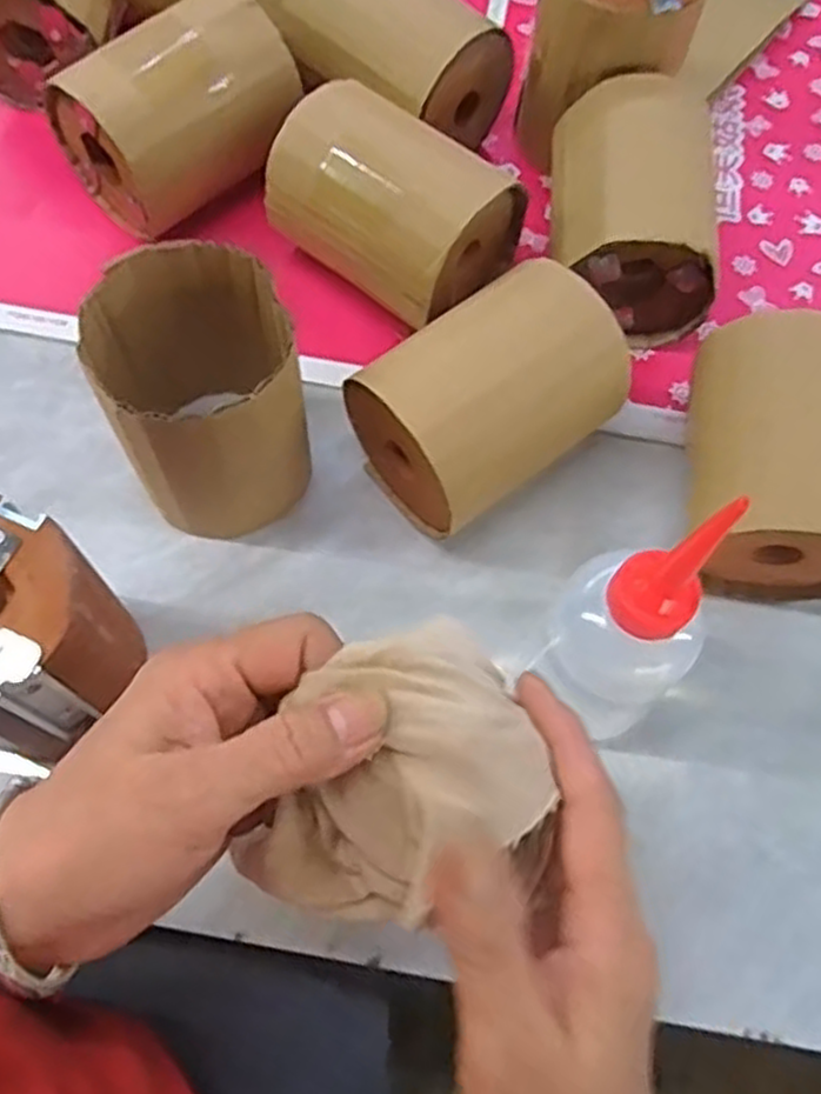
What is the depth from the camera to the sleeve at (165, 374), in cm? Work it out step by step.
Edge pixels: (193, 240), (193, 535)
Physical size across the view ~ 13.2 cm
Size in the image = 535 - 240 = 295 px
Focal length ~ 860 px
Depth = focal length * physical size / size in the image = 860 * 13.2 / 295 = 38.5 cm
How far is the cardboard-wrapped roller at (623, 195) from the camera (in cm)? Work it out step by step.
Edge pixels: (633, 74), (633, 348)
Physical size across the view ~ 14.4 cm
Size in the image = 348 - 74 = 274 px
Depth = focal length * physical size / size in the image = 860 * 14.4 / 274 = 45.2 cm
